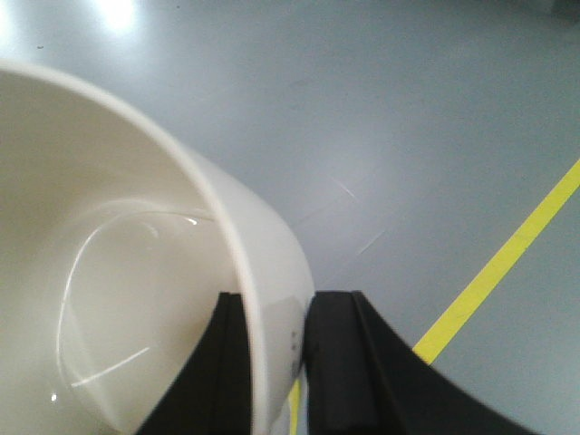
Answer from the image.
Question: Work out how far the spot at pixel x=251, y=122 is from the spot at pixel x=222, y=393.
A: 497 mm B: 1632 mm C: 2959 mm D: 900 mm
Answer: B: 1632 mm

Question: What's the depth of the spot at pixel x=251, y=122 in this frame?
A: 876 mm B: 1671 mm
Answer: B: 1671 mm

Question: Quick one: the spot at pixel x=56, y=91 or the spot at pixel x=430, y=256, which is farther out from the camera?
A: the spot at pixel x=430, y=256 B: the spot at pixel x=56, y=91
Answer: A: the spot at pixel x=430, y=256

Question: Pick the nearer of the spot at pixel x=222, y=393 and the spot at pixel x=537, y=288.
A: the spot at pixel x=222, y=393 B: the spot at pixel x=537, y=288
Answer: A: the spot at pixel x=222, y=393

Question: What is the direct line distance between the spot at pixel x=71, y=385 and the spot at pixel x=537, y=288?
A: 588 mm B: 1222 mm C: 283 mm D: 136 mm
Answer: B: 1222 mm

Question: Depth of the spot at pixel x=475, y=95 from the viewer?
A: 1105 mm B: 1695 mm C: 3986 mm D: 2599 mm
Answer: B: 1695 mm

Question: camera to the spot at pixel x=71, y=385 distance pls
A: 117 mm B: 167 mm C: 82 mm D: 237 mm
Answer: B: 167 mm

